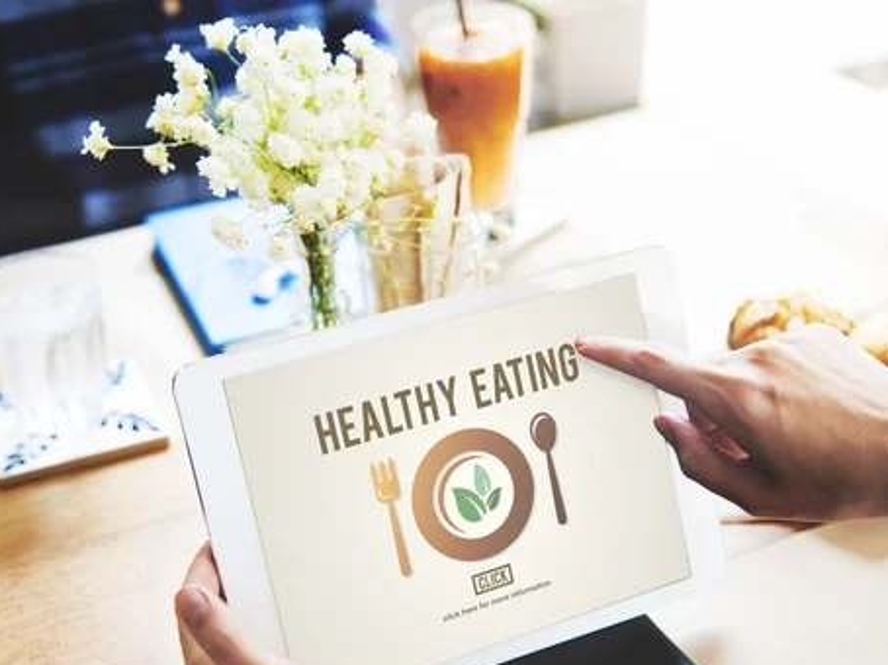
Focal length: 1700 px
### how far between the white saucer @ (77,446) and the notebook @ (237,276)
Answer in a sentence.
Going straight from the white saucer @ (77,446) to the notebook @ (237,276) covers 18.3 centimetres.

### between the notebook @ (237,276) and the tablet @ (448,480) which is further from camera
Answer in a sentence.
Ranking the notebook @ (237,276) and the tablet @ (448,480) by depth, the farther comes out as the notebook.

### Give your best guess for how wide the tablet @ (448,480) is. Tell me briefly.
The estimated width of the tablet @ (448,480) is 21.1 centimetres.

